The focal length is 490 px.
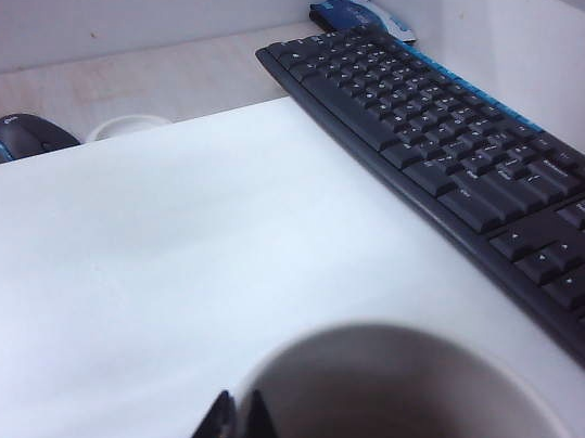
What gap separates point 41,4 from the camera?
522 mm

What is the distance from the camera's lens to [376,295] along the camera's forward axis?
11.44 inches

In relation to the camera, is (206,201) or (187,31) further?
(187,31)

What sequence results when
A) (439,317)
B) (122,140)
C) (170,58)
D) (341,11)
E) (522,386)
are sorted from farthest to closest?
1. (341,11)
2. (170,58)
3. (122,140)
4. (439,317)
5. (522,386)

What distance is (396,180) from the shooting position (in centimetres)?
33.8

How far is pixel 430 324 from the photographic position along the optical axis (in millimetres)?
277

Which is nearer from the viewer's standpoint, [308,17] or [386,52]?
[386,52]

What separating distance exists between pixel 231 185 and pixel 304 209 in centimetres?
5.7

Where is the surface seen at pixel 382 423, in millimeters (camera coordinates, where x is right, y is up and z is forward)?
(27, -61, 150)

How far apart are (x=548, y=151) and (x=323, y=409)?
293 mm

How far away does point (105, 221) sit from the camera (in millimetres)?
327

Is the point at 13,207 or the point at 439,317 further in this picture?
the point at 13,207

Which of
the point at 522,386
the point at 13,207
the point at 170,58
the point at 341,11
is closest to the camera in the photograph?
the point at 522,386

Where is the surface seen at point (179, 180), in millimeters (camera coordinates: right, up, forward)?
(-82, 28, 359)

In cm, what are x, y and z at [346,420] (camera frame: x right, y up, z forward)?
(1.6, -6.0, 14.9)

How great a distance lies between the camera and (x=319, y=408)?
14.3 cm

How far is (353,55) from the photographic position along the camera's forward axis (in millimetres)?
460

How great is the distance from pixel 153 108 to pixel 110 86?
2.76 inches

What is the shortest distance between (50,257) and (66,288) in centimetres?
2.9

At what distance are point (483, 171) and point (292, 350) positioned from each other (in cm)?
25.5

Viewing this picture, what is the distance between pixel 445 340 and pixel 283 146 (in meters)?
0.282

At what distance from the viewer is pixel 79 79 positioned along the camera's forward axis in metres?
0.549

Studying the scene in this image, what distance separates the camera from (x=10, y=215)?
0.328 meters
